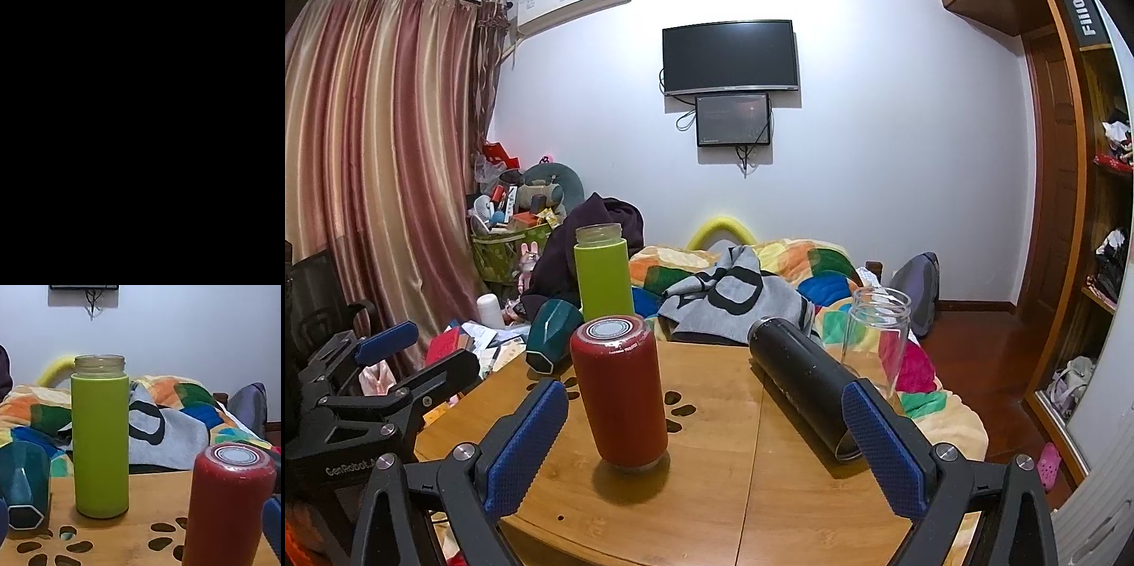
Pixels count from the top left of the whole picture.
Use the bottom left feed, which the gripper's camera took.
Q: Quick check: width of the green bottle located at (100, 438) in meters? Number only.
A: 0.061
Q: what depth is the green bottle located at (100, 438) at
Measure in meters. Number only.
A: 0.315
